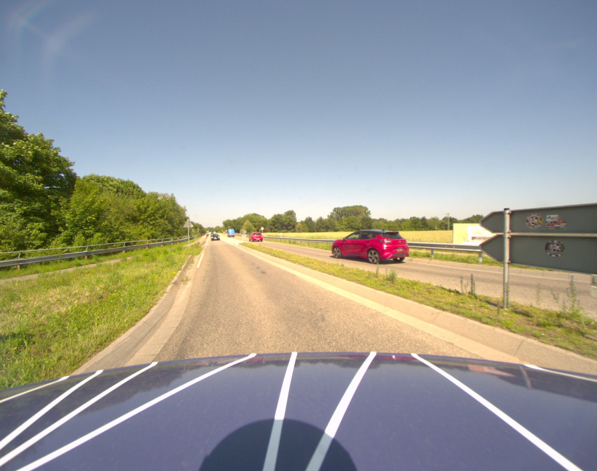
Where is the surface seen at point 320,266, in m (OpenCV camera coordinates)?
(0.91, 1.27, 9.64)

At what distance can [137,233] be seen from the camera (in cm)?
2506

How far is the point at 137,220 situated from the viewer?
1135 inches

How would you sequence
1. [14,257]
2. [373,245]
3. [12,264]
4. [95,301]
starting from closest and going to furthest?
[95,301]
[373,245]
[12,264]
[14,257]

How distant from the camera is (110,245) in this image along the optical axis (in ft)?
61.7

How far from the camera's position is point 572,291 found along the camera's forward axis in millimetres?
3352

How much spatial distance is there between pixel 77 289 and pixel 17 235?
37.0ft

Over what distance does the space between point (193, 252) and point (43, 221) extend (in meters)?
9.62

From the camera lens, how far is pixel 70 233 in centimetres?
1657

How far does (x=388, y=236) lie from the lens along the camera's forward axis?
9.89m

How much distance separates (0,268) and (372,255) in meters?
17.2

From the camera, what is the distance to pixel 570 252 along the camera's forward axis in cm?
292

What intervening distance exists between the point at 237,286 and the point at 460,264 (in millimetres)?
8944

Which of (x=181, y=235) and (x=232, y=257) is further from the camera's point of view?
(x=181, y=235)

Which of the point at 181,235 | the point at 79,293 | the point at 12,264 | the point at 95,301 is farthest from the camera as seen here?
the point at 181,235

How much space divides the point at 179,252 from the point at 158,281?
1008cm

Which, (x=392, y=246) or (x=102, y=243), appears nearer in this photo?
(x=392, y=246)

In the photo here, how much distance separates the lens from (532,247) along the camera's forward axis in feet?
10.8

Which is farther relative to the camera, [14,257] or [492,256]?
[14,257]

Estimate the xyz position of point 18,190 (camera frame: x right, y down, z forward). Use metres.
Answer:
(-20.24, -3.24, 16.47)

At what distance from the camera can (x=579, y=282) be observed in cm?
281

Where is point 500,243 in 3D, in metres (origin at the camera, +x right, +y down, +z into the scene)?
(3.23, 0.12, 3.79)

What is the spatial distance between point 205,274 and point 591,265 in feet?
33.0
